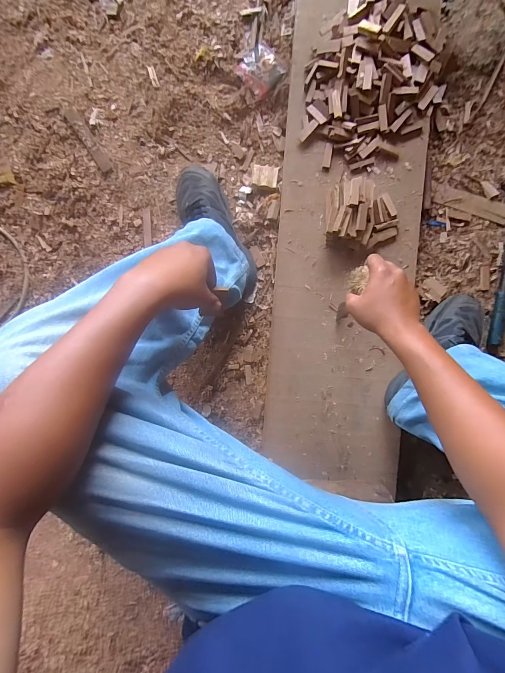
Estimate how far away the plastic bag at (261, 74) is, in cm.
72.0
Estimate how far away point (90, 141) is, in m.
0.74
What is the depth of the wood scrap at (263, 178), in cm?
69.4
